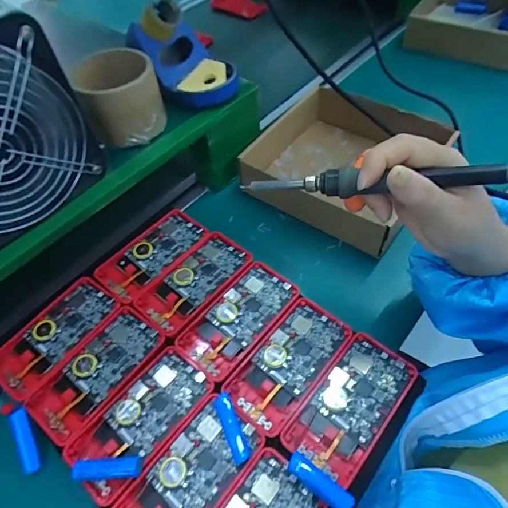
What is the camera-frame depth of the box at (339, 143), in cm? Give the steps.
Edge pixels: (243, 151), (400, 229)
True size parallel to the image plane ≈ 22.3 cm
Size in the image = √((400 - 243)² + (229 - 151)²) = 175 px
Focal length ≈ 390 px
Distance from the camera = focal length × true size / size in the image = 390 × 22.3 / 175 = 49.7 cm
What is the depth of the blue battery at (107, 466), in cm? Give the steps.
Edge pixels: (71, 471), (142, 466)
True size parallel to the image plane ≈ 5.6 cm
Size in the image = √((142 - 71)² + (471 - 466)²) = 71 px
Distance from the camera = focal length × true size / size in the image = 390 × 5.6 / 71 = 30.8 cm
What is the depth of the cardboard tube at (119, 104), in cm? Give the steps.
Edge pixels: (104, 49), (134, 146)
True size parallel to the image plane ≈ 10.3 cm
Size in the image = √((134 - 104)² + (146 - 49)²) = 102 px
Distance from the camera = focal length × true size / size in the image = 390 × 10.3 / 102 = 39.4 cm
